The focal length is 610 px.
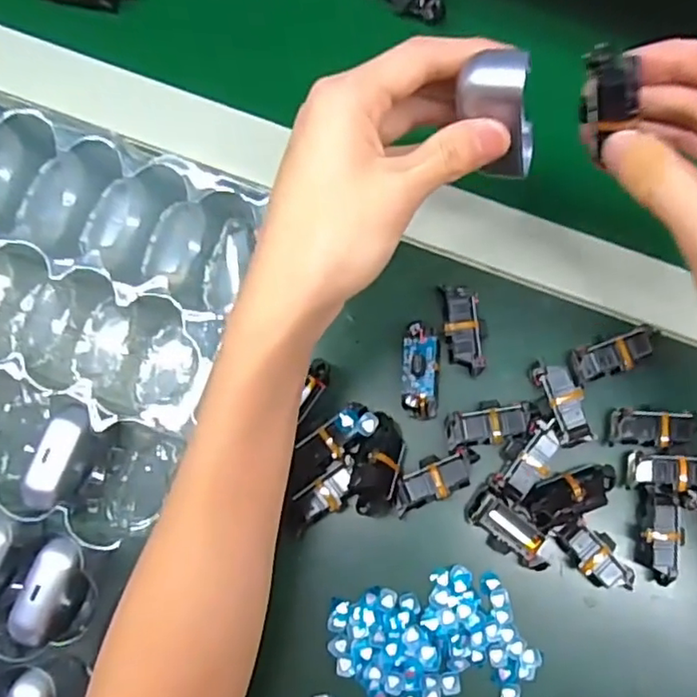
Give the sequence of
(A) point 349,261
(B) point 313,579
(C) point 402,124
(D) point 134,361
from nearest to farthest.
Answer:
(A) point 349,261, (C) point 402,124, (B) point 313,579, (D) point 134,361

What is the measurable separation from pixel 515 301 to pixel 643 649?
0.724ft

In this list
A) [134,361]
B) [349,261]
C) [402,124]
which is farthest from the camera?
[134,361]

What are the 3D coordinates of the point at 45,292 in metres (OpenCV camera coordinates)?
(-0.175, -0.029, 0.399)

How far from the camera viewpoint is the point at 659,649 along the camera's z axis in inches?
12.36

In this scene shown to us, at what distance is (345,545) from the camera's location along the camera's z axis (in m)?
0.348

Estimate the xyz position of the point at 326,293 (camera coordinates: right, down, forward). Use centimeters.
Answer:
(-0.7, -2.1, 26.1)

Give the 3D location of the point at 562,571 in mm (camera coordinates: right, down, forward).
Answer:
(125, 130, 329)

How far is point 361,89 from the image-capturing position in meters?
0.262

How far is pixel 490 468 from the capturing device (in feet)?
1.153

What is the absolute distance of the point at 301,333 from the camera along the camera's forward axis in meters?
0.264

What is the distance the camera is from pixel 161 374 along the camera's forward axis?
385 millimetres

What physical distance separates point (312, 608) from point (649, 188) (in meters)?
0.274

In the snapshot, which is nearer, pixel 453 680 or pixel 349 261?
pixel 349 261

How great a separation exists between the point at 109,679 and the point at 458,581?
17.9 centimetres

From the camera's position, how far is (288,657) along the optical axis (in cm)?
33.6

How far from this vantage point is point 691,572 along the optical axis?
1.055ft

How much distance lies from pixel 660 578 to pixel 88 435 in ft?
1.077

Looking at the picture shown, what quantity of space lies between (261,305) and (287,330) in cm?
1.4

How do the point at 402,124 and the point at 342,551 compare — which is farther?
the point at 342,551

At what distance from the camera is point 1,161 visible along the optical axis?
422 mm

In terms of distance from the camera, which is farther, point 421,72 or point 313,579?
point 313,579

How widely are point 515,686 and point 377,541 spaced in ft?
0.372
